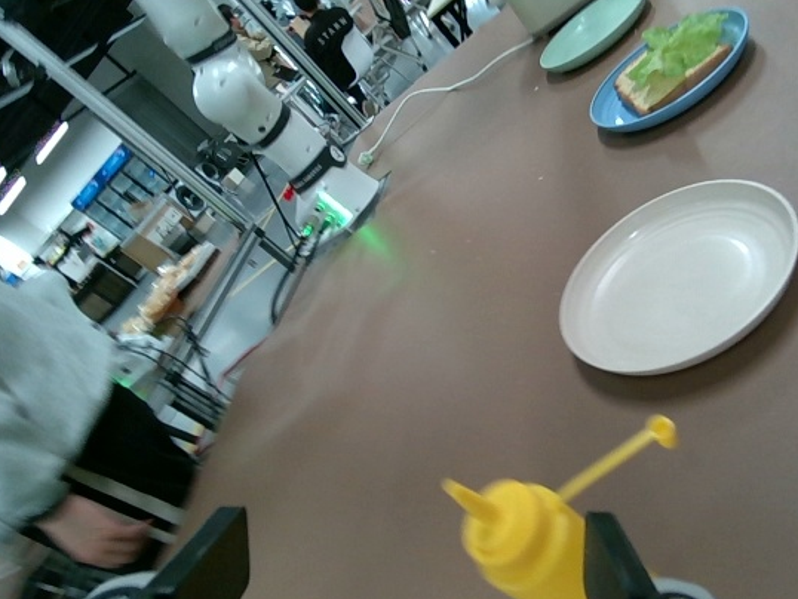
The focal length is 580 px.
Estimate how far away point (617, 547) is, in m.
0.126
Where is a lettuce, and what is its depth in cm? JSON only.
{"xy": [674, 51], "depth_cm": 65.4}
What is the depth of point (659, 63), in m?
0.649
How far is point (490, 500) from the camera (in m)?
0.251
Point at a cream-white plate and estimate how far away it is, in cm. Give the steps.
Position in the image: (694, 267)
Endpoints: (573, 351), (790, 206)
Apparent size = sqrt((790 - 573)**2 + (351 - 206)**2) = 261 px
Actual size ~ 19.6 cm
Depth = focal length * actual size / apparent size = 580 * 19.6 / 261 = 43.6 cm
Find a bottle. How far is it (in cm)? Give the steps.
Position in the image: (522, 534)
Endpoints: (502, 591), (561, 498)
Apparent size = sqrt((561 - 502)**2 + (591 - 498)**2) = 110 px
Actual size ~ 4.6 cm
Depth = focal length * actual size / apparent size = 580 * 4.6 / 110 = 24.3 cm
